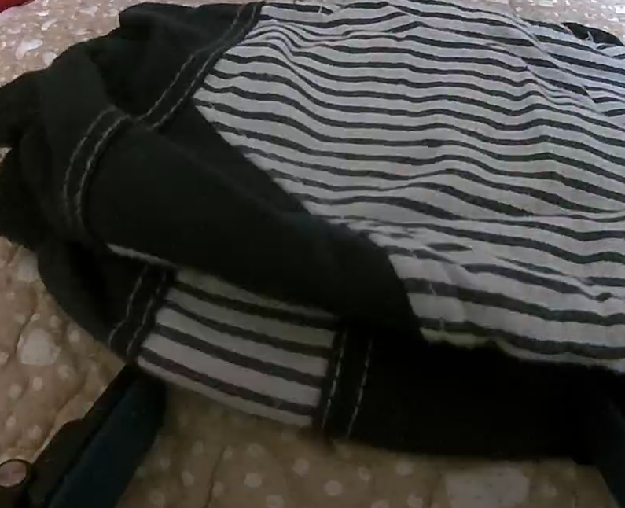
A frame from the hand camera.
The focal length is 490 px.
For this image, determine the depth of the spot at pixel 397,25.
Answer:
approximately 5.8 in
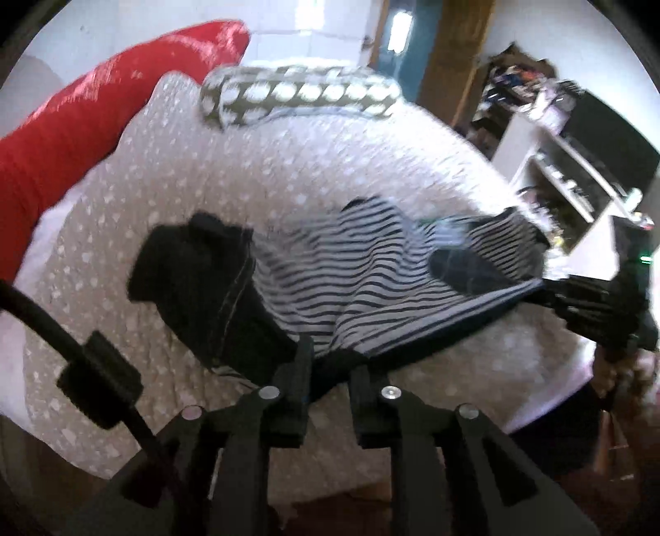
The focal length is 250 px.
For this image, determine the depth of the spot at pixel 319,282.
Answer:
approximately 6.8 in
